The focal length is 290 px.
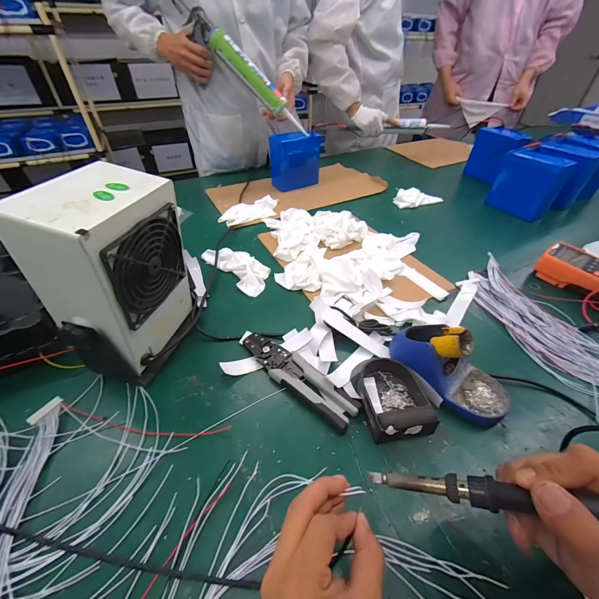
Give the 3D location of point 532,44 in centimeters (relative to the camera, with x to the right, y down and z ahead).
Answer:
(94.3, -103.5, 116.9)

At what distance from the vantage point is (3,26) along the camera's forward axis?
3.763 feet

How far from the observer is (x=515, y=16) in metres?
1.115

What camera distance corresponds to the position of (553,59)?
1155 millimetres

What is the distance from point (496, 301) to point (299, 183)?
0.612 m

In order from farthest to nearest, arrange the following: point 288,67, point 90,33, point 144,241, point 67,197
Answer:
point 90,33 > point 288,67 > point 144,241 > point 67,197

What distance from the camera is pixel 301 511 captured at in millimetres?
223

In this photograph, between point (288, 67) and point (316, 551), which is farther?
point (288, 67)

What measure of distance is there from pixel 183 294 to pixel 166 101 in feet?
7.893

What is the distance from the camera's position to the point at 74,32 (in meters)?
1.564

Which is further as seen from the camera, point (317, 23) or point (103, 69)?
point (103, 69)

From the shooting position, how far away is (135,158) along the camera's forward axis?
2.137 meters

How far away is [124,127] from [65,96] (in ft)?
1.114

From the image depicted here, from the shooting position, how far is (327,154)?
1.328 meters

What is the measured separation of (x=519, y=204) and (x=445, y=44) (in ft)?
3.470

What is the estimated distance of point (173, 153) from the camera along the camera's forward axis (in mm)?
2257

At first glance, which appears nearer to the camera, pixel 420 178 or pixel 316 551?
pixel 316 551

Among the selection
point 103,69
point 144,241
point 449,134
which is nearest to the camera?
point 144,241

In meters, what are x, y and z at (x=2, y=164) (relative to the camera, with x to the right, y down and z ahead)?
(-1.384, -0.628, 1.347)

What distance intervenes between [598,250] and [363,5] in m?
0.967

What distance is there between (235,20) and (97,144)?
1.139 m

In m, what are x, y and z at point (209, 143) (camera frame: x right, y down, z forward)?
(-0.287, -0.497, 0.921)

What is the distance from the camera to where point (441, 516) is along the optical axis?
0.292 m
